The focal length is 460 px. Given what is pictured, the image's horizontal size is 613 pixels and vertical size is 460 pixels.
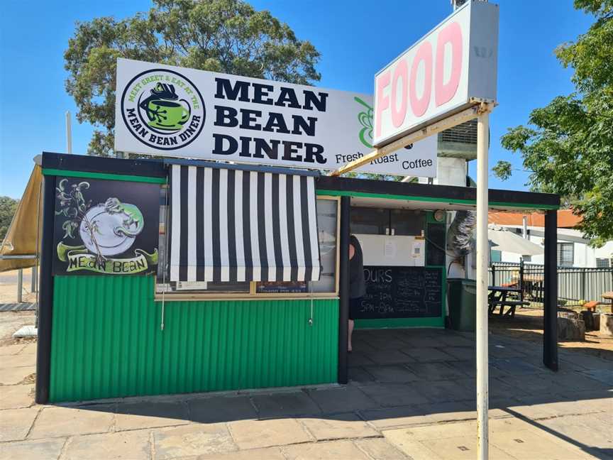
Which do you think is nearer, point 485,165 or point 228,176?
point 485,165

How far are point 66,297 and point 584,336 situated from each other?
9.71m

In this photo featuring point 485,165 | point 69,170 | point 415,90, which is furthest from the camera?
point 69,170

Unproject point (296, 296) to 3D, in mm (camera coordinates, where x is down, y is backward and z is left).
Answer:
(842, -5848, 122)

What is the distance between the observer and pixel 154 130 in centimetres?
634

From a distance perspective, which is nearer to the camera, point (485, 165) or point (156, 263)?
point (485, 165)

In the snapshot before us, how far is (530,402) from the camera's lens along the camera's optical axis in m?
5.61

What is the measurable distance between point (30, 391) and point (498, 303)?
10.4 meters

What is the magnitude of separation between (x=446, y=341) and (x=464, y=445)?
4348 millimetres

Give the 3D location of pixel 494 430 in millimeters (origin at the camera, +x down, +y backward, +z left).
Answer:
(2071, -4758, -1946)

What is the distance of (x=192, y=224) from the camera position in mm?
5219

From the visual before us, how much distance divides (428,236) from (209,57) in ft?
53.5

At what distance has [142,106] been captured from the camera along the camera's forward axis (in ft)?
20.7

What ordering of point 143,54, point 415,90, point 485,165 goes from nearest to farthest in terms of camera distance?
point 485,165
point 415,90
point 143,54

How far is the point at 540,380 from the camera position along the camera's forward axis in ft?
21.5

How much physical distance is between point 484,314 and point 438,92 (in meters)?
1.73

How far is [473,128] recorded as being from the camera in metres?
11.0

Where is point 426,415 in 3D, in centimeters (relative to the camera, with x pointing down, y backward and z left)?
(204, -507, -132)

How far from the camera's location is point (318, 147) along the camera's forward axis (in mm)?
7195

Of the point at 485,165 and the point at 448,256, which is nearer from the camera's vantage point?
the point at 485,165

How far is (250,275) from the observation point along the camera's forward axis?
5.17 meters

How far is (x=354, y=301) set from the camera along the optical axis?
9.26m

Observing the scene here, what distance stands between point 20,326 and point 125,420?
6.10 metres
